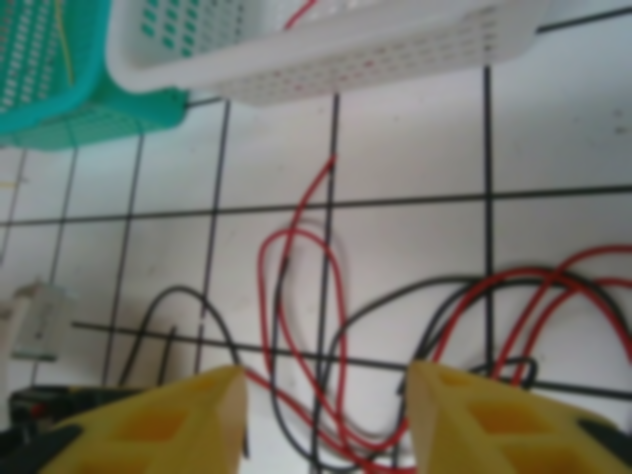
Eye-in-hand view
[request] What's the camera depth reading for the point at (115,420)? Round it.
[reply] 7 cm
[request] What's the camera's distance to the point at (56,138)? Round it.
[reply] 36 cm
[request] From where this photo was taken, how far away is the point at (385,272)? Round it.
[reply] 24 cm
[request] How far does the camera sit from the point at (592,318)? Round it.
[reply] 19 cm
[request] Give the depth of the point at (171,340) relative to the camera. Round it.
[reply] 30 cm
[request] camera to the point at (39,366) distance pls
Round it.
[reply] 37 cm
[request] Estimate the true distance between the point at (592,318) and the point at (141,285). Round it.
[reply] 32 cm
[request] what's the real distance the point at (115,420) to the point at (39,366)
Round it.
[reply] 39 cm
